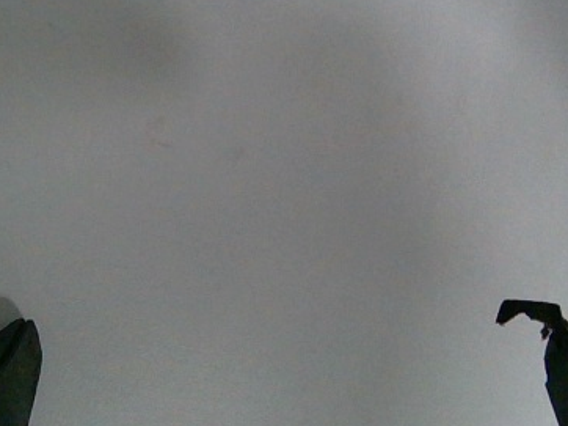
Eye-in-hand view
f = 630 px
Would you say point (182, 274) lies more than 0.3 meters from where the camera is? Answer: No.
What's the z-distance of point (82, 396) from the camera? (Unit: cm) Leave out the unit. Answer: 10.7
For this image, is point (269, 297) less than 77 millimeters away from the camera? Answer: No.
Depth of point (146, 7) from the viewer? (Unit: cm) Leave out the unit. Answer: 10.7
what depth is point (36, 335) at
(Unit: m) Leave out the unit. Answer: 0.093
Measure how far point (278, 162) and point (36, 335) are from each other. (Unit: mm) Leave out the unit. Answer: 61
